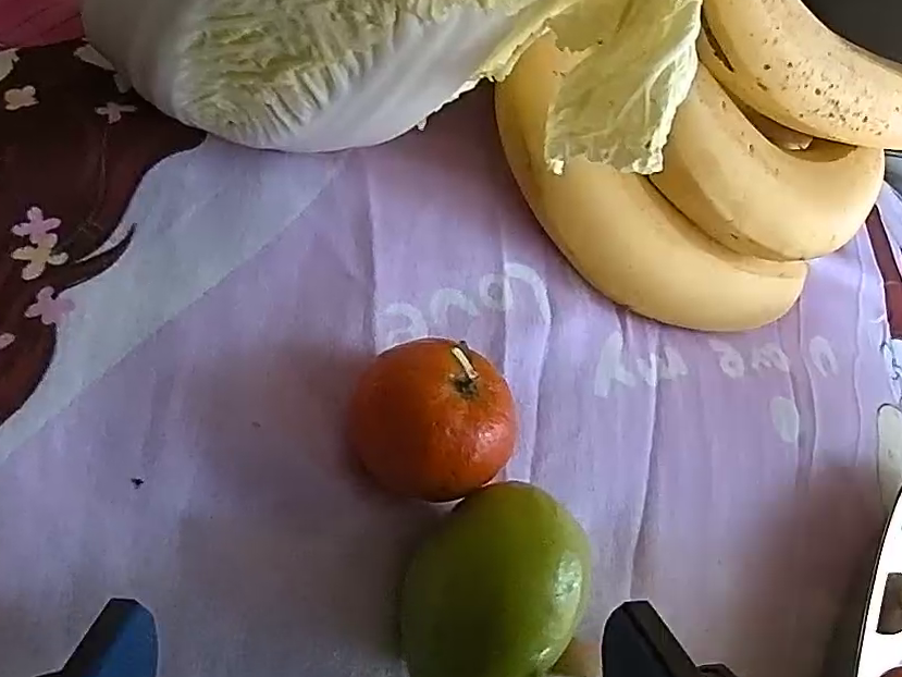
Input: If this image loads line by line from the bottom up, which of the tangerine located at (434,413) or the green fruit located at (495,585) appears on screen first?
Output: the green fruit
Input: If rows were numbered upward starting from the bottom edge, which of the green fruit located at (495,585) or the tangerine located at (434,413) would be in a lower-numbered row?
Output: the green fruit
